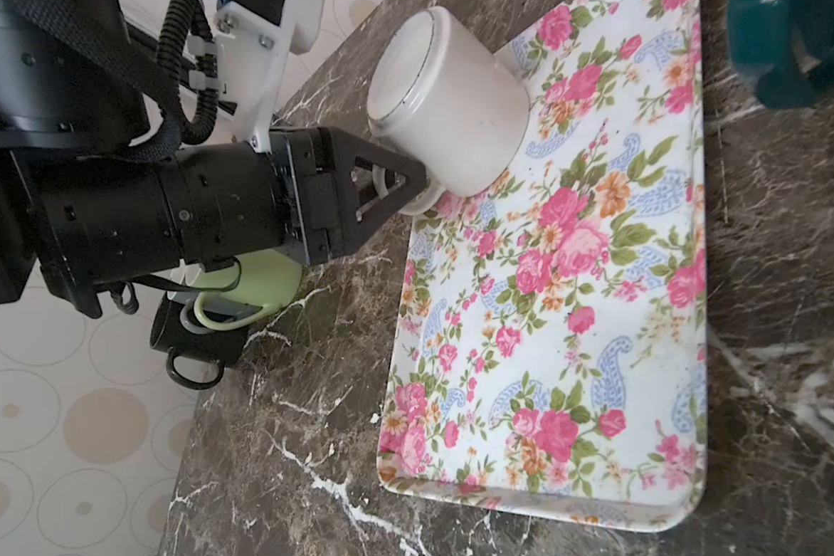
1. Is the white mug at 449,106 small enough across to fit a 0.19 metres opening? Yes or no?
yes
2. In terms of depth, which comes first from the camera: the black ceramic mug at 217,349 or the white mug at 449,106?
the white mug
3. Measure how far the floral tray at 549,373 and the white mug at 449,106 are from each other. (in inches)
6.3 inches
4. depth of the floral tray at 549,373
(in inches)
10.1 inches
